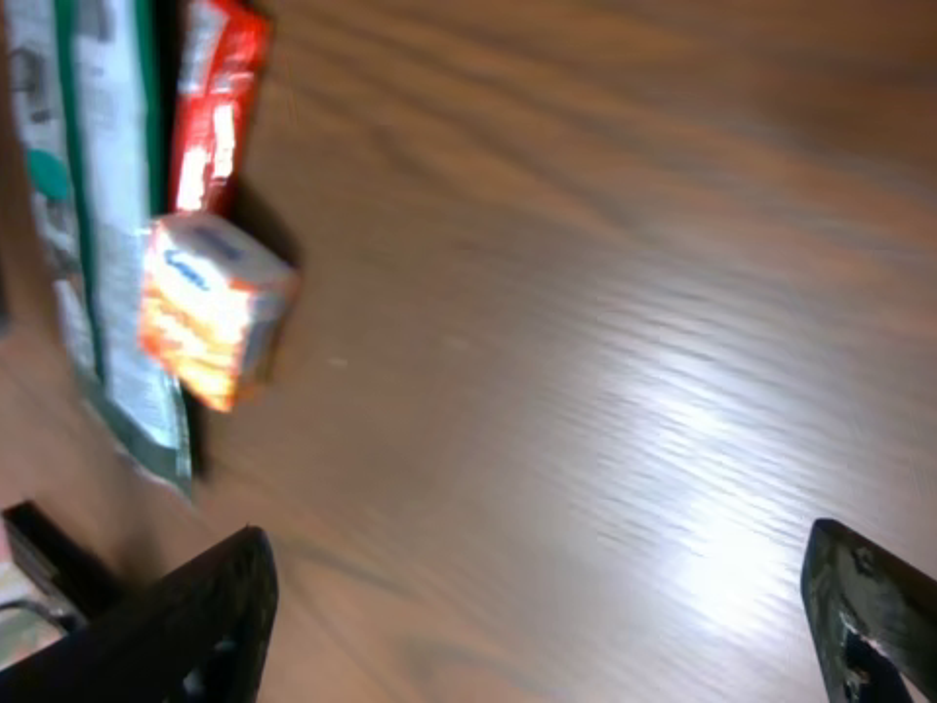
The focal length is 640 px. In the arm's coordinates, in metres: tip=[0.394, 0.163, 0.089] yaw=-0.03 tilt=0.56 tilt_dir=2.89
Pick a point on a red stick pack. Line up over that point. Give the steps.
Red stick pack: pixel (229, 32)
Where the gripper would land: (718, 381)
Error right in the image: about -0.187 m
Error up in the image: about 0.101 m
Image right, in the arm's axes = (cos(yaw), sin(yaw)) = (cos(-0.03), sin(-0.03)) = (1.000, -0.030)
Image up, in the arm's axes = (-sin(yaw), cos(yaw)) = (0.030, 1.000)
Move = error right * image right + error up * image up = -0.187 * (1.000, -0.030) + 0.101 * (0.030, 1.000) = (-0.184, 0.107) m
New position = tip + move = (0.394, 0.163) + (-0.184, 0.107) = (0.210, 0.270) m
Distance to move = sqrt((-0.184)^2 + 0.107^2) = 0.213 m
Lined up before moving (within 0.02 m)? 0.213 >= 0.02, so no
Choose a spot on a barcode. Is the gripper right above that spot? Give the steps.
Barcode: pixel (194, 49)
Where the gripper would land: (718, 381)
Error right in the image: about -0.208 m
Error up in the image: about 0.096 m
Image right, in the arm's axes = (cos(yaw), sin(yaw)) = (cos(-0.03), sin(-0.03)) = (1.000, -0.030)
Image up, in the arm's axes = (-sin(yaw), cos(yaw)) = (0.030, 1.000)
Move = error right * image right + error up * image up = -0.208 * (1.000, -0.030) + 0.096 * (0.030, 1.000) = (-0.205, 0.102) m
New position = tip + move = (0.394, 0.163) + (-0.205, 0.102) = (0.189, 0.265) m
Distance to move = sqrt((-0.205)^2 + 0.102^2) = 0.229 m
Lined up (within 0.02 m)? 0.229 >= 0.02, so no
